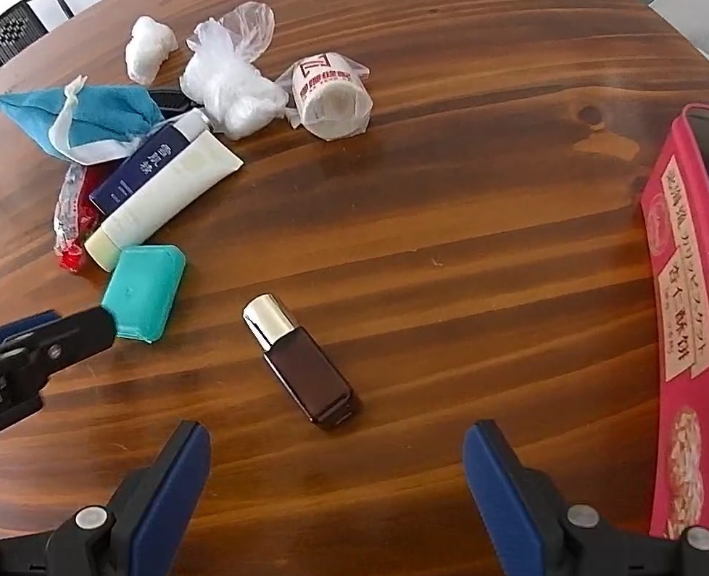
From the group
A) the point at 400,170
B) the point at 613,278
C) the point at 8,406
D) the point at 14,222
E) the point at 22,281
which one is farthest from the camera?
the point at 14,222

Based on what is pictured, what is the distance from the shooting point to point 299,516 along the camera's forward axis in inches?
6.05

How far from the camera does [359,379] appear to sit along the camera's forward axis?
0.578 feet

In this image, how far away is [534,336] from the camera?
170mm

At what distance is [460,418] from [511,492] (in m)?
0.08

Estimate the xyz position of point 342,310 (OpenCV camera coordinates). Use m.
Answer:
(-0.005, 0.010, 0.192)

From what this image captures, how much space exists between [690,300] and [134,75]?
1.334ft

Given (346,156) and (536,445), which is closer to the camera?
(536,445)

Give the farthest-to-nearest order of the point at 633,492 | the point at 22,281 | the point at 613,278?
1. the point at 22,281
2. the point at 613,278
3. the point at 633,492

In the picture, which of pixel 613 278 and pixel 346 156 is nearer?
pixel 613 278

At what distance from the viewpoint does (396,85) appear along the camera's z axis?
0.26 meters

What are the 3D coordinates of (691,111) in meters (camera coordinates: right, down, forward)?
(0.146, -0.078, 0.140)

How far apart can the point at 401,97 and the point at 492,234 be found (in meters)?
0.11

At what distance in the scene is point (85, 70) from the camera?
1.327 feet

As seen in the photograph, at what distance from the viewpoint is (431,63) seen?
0.27m

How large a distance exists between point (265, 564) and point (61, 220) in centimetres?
23.1

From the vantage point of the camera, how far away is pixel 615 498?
0.13 meters

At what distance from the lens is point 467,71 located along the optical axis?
0.26 meters

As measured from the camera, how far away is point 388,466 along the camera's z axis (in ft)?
0.52

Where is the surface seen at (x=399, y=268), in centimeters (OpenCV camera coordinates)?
(2.0, -0.9, 19.7)

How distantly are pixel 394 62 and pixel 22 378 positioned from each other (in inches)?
10.87

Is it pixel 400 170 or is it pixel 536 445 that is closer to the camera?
pixel 536 445

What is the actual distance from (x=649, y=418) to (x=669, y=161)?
0.11 meters
